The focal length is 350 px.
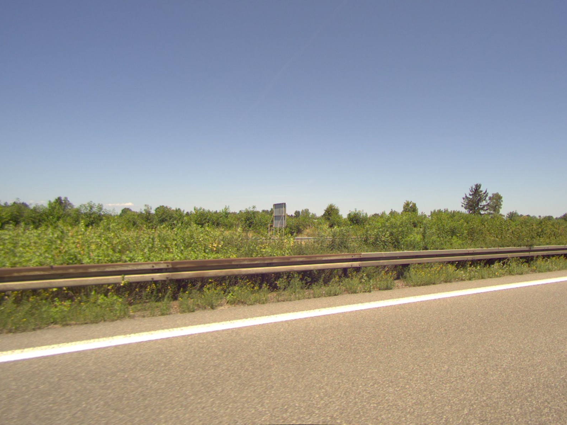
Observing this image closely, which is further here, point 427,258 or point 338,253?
point 427,258

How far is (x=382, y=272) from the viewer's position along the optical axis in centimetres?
759

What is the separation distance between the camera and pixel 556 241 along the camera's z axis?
38.6ft

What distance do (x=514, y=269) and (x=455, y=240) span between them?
5.72ft

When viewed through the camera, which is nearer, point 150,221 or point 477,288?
point 477,288

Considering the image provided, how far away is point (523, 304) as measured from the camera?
5973mm

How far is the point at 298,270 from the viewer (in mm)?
7180

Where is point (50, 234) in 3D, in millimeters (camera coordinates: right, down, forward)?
(-4135, 384, 6413)

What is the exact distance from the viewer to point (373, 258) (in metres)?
7.82

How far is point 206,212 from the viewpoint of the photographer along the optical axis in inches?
1379

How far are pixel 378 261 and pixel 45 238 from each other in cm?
649

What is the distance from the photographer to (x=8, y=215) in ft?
88.4

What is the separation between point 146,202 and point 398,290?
30162 mm

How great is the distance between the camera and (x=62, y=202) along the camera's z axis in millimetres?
29958

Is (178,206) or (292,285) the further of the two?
(178,206)

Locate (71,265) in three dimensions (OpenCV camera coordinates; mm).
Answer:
(-3014, 722, 5135)

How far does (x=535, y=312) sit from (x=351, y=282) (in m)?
3.12

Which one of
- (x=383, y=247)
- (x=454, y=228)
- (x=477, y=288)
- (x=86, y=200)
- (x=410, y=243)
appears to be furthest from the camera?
(x=86, y=200)

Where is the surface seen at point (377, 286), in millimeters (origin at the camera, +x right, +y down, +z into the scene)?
(1970, 1497, 7219)

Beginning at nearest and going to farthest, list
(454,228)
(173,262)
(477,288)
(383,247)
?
(173,262)
(477,288)
(383,247)
(454,228)

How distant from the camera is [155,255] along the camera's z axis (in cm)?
590

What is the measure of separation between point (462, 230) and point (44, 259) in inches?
424

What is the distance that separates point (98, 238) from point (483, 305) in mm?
7146
